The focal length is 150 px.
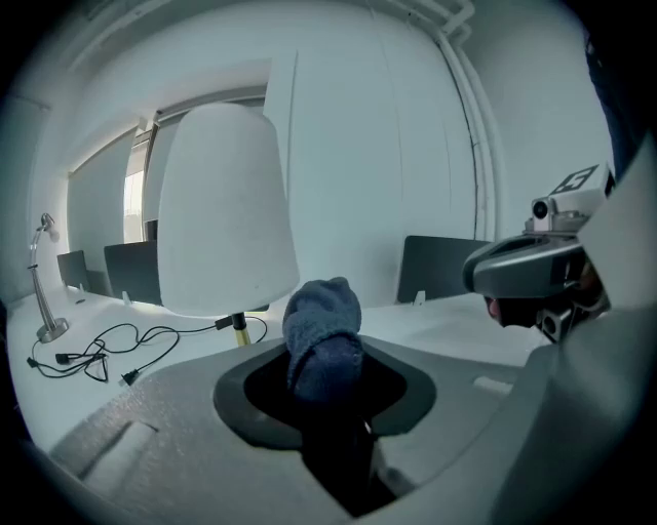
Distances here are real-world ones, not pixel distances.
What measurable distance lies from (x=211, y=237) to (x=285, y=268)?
71mm

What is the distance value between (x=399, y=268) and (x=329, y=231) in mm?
345

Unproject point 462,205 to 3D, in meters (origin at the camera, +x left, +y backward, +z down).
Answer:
(-0.717, -0.643, -0.293)

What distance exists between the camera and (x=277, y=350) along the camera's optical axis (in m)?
0.084

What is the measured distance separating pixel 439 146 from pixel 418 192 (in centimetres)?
31.8

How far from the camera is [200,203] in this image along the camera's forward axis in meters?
0.091

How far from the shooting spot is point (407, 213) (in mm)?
591

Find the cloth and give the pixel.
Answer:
[323, 333]

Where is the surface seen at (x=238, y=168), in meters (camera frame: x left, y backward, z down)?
(0.070, -0.102, -0.073)

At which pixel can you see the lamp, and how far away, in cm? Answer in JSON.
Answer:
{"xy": [227, 210], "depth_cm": 10.1}

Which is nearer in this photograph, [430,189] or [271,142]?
[271,142]

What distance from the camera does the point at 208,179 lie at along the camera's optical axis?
91 millimetres

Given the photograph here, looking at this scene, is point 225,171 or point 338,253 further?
point 338,253

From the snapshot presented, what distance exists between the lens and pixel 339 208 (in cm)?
53.6

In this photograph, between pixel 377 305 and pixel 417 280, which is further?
pixel 377 305

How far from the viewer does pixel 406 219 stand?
595 mm

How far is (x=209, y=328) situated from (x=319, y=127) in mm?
758

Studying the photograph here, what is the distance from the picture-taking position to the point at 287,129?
426 mm

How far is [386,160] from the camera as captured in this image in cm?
53.1
